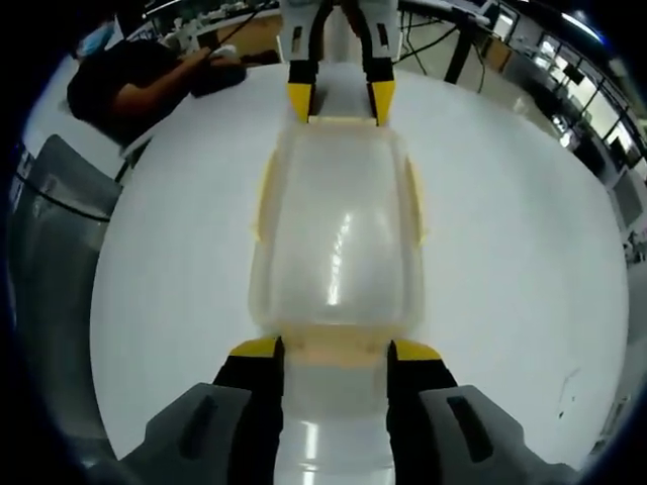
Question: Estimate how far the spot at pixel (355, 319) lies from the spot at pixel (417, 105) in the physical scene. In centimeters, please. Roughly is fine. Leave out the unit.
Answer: 24

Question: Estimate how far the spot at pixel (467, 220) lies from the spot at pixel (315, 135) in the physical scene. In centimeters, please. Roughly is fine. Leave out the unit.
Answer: 15

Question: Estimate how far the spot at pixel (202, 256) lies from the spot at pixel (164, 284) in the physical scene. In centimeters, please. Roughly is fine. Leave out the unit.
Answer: 5

